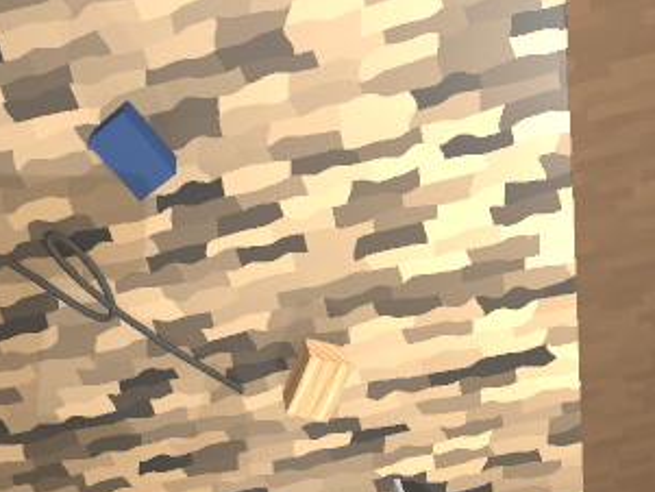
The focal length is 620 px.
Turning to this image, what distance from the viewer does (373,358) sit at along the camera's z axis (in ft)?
1.61

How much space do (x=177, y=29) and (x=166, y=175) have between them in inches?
3.50

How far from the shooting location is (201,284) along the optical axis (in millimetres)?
436

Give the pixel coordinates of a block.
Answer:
(133, 151)

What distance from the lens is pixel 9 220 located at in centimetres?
38.7

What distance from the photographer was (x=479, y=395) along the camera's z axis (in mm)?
524

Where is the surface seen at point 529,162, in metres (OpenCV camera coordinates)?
(0.127, -0.056, 0.446)

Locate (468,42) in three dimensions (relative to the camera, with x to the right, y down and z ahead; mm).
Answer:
(82, -124, 403)

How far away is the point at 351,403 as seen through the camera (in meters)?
0.51

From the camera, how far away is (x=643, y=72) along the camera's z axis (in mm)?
1487

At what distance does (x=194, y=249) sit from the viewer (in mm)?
424

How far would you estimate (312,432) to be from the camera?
20.13 inches
